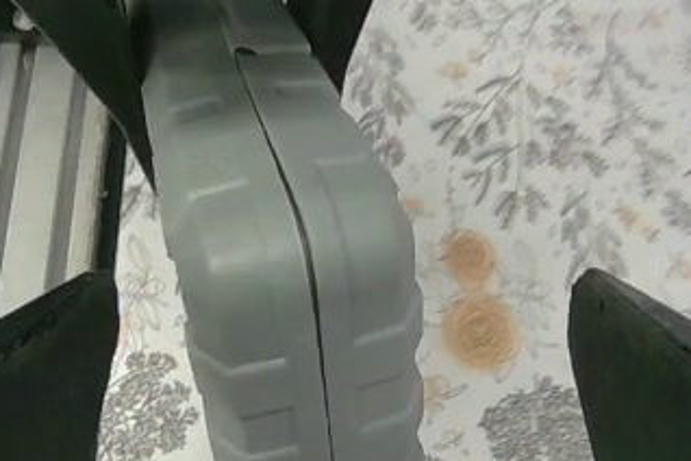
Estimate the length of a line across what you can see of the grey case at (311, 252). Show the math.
True size ≈ 4.5 cm
Endpoints: (180, 280), (412, 231)
Apparent size = √((412 - 180)² + (280 - 231)²) = 237 px
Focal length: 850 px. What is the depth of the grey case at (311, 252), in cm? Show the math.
Depth = focal length × true size / apparent size = 850 × 4.5 / 237 = 16.1 cm
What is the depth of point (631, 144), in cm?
50.2
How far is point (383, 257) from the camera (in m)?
0.162
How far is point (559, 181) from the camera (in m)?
0.480
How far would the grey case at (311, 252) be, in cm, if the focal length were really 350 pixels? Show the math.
Depth = focal length × true size / apparent size = 350 × 4.5 / 237 = 6.6 cm
